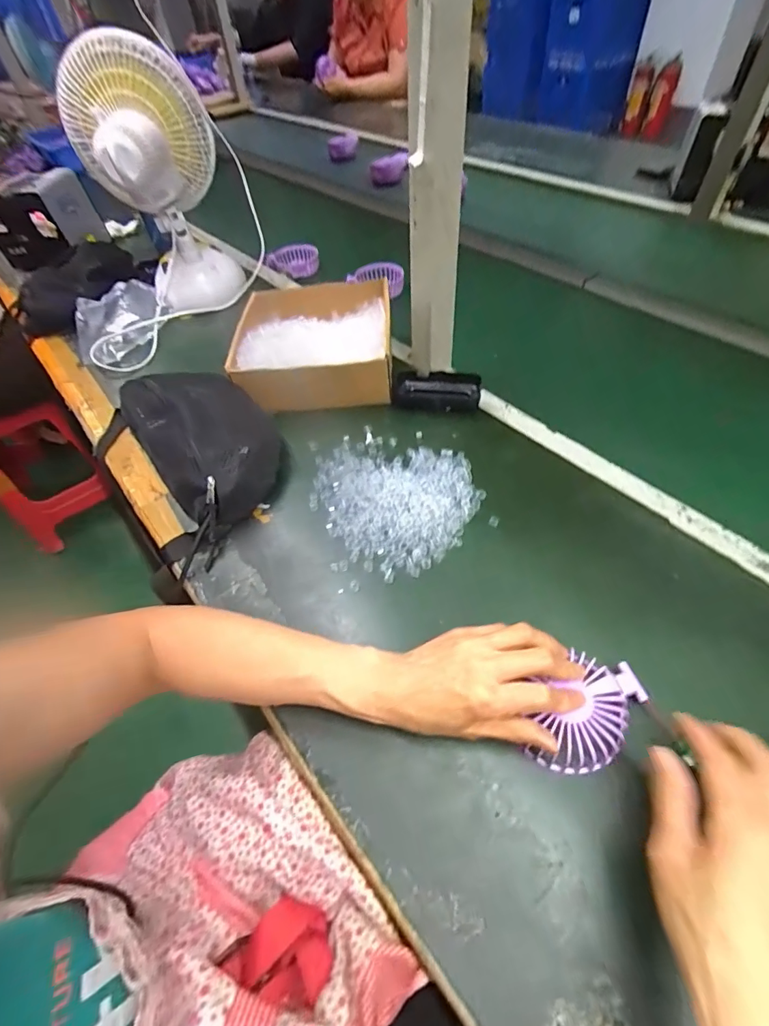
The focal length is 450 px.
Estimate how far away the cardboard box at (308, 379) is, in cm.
63.0
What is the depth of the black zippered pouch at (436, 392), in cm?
58.4
